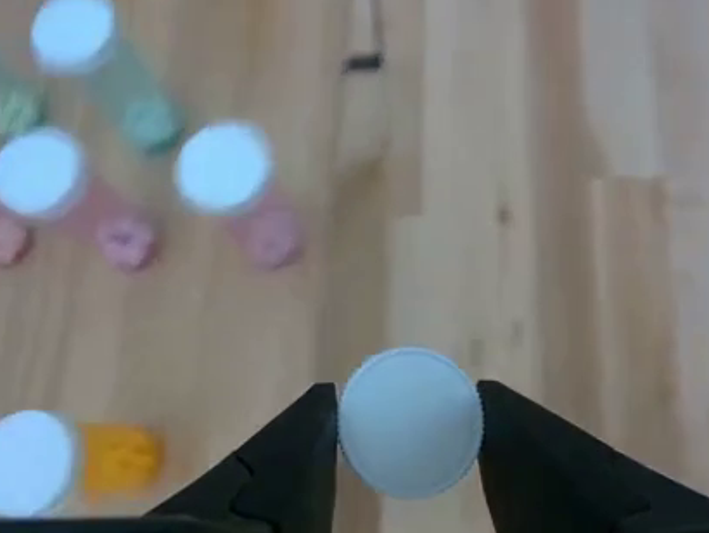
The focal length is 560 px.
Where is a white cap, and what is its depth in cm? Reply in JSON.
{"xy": [410, 407], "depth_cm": 9.6}
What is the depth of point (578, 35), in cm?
39.3
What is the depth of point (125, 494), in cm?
19.4
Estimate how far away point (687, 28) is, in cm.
38.7
